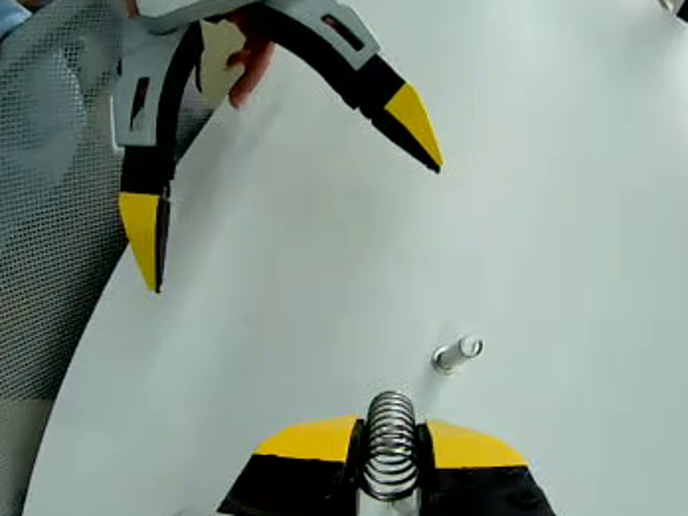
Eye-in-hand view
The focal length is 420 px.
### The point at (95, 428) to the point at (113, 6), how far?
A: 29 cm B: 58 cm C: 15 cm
A

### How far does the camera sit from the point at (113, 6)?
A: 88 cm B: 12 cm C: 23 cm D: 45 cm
C

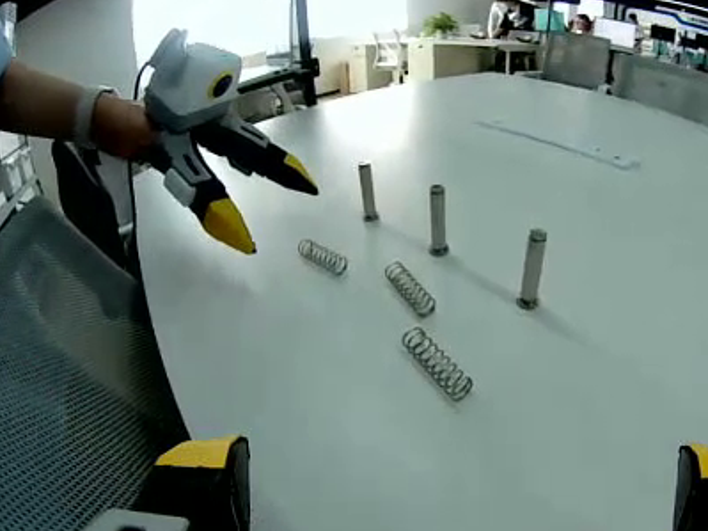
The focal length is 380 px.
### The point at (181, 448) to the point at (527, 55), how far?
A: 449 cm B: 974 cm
A

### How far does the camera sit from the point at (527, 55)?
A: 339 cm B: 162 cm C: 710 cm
A

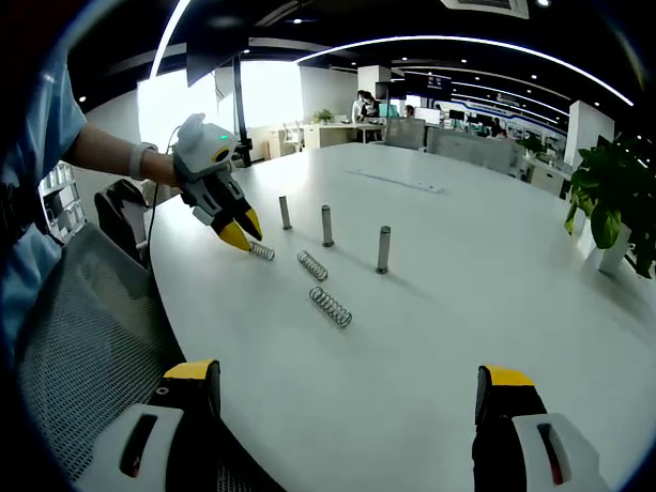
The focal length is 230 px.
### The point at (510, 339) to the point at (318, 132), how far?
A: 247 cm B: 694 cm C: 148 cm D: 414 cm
D

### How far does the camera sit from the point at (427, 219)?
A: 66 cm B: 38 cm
B

